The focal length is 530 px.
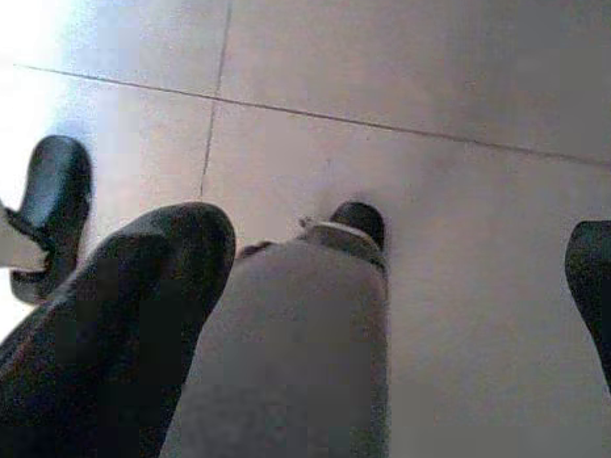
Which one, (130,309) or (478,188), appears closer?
(130,309)

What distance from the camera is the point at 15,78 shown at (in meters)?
0.60

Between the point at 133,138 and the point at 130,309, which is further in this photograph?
the point at 133,138

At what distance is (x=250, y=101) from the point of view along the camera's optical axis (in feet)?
1.91

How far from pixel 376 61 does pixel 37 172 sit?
1.277 ft

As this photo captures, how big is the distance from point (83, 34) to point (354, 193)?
0.34m

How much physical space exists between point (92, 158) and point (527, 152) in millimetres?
480

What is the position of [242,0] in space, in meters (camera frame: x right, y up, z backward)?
(-0.069, 0.249, -0.569)

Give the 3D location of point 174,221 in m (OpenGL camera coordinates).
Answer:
(-0.021, 0.001, -0.087)

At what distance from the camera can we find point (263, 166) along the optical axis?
58.9 cm

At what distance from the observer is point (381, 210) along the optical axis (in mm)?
577

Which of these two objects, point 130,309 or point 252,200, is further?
point 252,200

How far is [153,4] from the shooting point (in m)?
0.58

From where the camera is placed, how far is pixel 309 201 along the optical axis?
58.7cm

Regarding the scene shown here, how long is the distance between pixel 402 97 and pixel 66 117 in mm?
373

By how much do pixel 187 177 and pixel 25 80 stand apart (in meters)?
0.21

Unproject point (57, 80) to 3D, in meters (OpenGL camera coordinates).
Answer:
(-0.274, 0.165, -0.601)

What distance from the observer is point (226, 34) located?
1.888 feet

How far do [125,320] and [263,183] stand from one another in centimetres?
52.8

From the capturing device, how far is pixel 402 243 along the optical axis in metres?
0.58

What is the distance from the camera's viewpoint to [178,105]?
1.940ft
